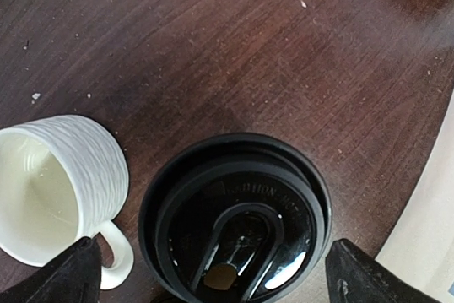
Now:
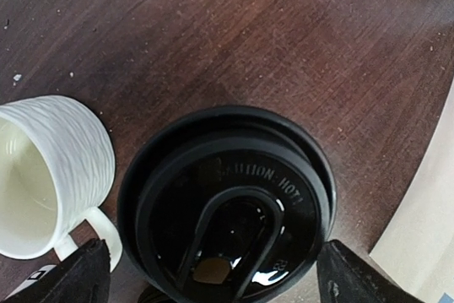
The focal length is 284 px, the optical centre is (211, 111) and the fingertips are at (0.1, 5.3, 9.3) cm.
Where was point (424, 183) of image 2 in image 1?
[421, 201]
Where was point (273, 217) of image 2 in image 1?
[275, 229]
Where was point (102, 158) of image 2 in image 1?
[118, 175]
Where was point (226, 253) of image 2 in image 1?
[233, 261]
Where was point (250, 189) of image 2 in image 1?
[255, 205]
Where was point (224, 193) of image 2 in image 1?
[232, 209]
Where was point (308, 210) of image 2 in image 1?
[305, 224]
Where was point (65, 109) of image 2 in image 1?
[84, 129]
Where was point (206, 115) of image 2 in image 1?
[218, 141]
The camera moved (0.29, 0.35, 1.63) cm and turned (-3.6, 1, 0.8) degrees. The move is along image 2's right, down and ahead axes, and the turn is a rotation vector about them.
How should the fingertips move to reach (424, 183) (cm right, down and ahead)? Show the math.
Same point in image 1: (421, 201)
Lens distortion: too large to triangulate
Depth ≈ 21.1 cm
Right of the camera ≈ 20.2 cm
Down from the camera ≈ 6.9 cm
From the fingertips = (right, down, depth) - fingertips = (20.2, 6.9, 21.1) - (0.1, 5.3, 9.3) = (20.1, 1.6, 11.8) cm
Between the fingers? no
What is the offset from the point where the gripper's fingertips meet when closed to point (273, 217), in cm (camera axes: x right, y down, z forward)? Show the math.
Same point in image 1: (275, 229)
Lens distortion: too large to triangulate
Depth ≈ 9.2 cm
Right of the camera ≈ 2.2 cm
Down from the camera ≈ 3.7 cm
From the fingertips = (right, down, depth) - fingertips = (2.2, 3.7, 9.2) - (0.1, 5.3, 9.3) = (2.1, -1.6, -0.1) cm
Between the fingers? maybe
